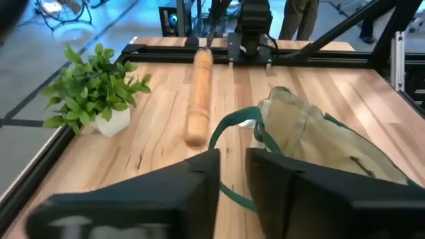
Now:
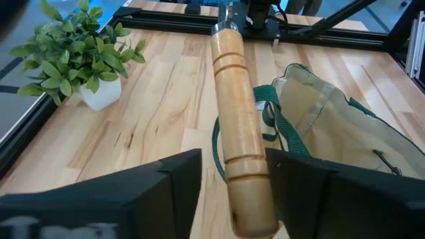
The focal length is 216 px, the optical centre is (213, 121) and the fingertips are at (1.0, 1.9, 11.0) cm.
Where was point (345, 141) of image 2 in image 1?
[328, 151]
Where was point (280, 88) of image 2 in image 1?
[266, 108]
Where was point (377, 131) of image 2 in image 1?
[350, 140]
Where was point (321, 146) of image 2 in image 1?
[309, 156]
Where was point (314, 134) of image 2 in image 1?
[302, 146]
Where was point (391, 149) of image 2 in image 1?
[364, 155]
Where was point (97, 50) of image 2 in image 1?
[110, 85]
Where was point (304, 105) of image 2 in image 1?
[290, 121]
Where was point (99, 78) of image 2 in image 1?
[112, 108]
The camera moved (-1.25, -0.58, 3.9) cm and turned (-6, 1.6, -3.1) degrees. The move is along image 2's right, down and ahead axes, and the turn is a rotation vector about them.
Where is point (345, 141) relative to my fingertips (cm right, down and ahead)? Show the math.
In image 1: (328, 151)
Lens distortion: small
Without the rotation = (328, 151) rotated by (6, -1.6, 3.1) degrees = (318, 134)
Parallax in x = 318 − 345 = -27 px
Pixels from centre = 318 − 213 = 105 px
Depth = (focal length × move right − pixels from centre × move ahead) / parallax = (216 × (-1.25) − 105 × 3.9) / (-27) = (-270 − 409.5) / (-27) = -679.5 / (-27) = 25.2 cm
Right of the camera = (x − centre x) × depth / focal length = (345 − 213) × 25.2 / 216 = 15.4 cm
Down from the camera = (y − centre y) × depth / focal length = (141 − 121) × 25.2 / 216 = 2.3 cm
From the fingertips = (right, down, depth) − fingertips = (15.4, 2.3, 25.2) − (1.0, 1.9, 11.0) = (14.4, 0.4, 14.2) cm
Between the fingers? no
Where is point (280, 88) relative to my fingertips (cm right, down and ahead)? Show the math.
In image 1: (266, 108)
Lens distortion: small
Without the rotation = (266, 108) rotated by (6, -1.6, 3.1) degrees = (261, 88)
Parallax in x = 261 − 280 = -19 px
Pixels from centre = 261 − 213 = 48 px
Depth = (focal length × move right − pixels from centre × move ahead) / parallax = (216 × (-1.25) − 48 × 3.9) / (-19) = (-270 − 187.2) / (-19) = -457.2 / (-19) = 24.1 cm
Right of the camera = (x − centre x) × depth / focal length = (280 − 213) × 24.1 / 216 = 7.5 cm
Down from the camera = (y − centre y) × depth / focal length = (88 − 121) × 24.1 / 216 = -3.7 cm
From the fingertips = (right, down, depth) − fingertips = (7.5, -3.7, 24.1) − (1.0, 1.9, 11.0) = (6.5, -5.6, 13.1) cm
Between the fingers? no
